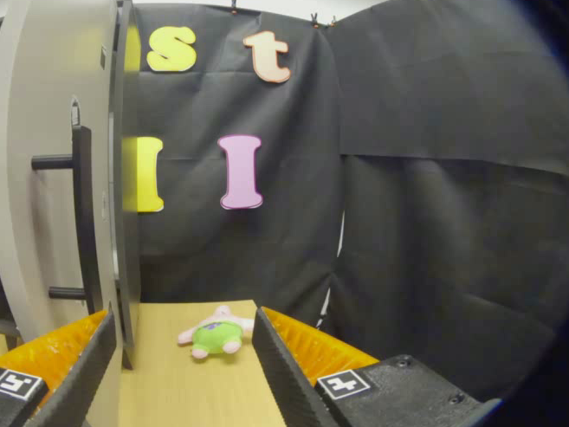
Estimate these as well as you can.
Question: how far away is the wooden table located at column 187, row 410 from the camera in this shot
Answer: Its depth is about 0.411 meters.

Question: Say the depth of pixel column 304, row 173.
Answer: Close to 1.198 meters.

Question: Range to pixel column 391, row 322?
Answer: Maybe 1.005 meters.

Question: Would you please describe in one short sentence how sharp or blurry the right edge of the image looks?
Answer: The right edge is obscured by a dark, blurry shape.

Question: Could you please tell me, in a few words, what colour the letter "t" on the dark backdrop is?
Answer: Orange-pink

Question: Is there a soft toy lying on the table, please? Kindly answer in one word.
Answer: Yes

